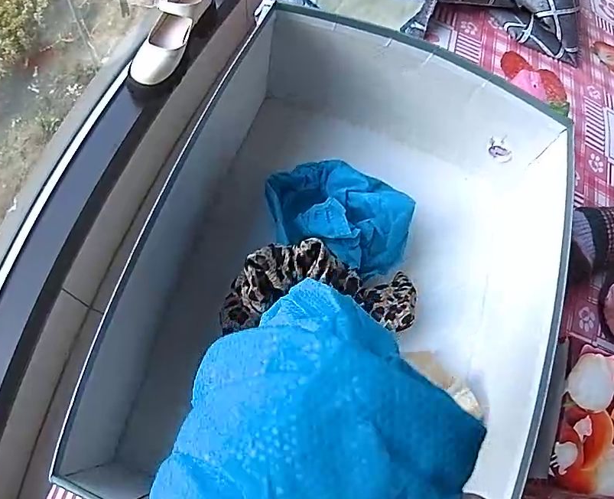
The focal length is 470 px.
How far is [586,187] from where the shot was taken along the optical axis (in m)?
0.368

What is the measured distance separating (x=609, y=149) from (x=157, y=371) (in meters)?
0.444

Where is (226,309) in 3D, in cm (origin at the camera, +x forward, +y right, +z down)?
(26.1, -4.5, 3.4)

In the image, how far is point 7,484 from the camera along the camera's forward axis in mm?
633

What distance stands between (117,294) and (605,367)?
279 mm

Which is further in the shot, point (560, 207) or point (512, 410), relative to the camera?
point (560, 207)

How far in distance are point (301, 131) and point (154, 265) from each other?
16.4cm

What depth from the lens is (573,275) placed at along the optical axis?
0.292 meters

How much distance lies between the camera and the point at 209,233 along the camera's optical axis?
1.005 ft

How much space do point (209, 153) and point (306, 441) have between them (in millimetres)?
215

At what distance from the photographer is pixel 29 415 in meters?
0.681

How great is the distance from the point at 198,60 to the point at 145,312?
2.414ft

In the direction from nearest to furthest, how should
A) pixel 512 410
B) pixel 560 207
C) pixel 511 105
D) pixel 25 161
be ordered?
pixel 512 410
pixel 560 207
pixel 511 105
pixel 25 161

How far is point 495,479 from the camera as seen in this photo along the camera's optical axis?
204mm

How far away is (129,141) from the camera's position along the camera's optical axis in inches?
29.62

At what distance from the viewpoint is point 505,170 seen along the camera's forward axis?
13.05 inches

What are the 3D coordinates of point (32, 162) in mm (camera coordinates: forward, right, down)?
(704, -470, -161)

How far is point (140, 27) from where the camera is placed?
2.645 feet

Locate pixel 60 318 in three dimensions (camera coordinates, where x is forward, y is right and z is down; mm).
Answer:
(716, -419, 109)

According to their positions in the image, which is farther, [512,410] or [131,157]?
[131,157]

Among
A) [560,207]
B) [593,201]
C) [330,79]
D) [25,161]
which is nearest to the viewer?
[560,207]

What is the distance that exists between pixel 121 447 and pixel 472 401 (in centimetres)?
21.2

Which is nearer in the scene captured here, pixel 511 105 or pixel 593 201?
pixel 511 105
